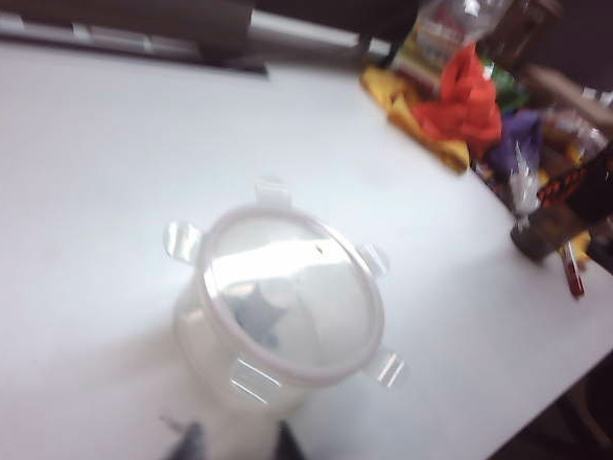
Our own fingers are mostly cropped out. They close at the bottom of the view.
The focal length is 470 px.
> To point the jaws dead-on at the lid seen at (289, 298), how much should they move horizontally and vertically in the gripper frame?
0.8cm right and 14.0cm down
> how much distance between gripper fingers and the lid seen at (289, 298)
29.0cm
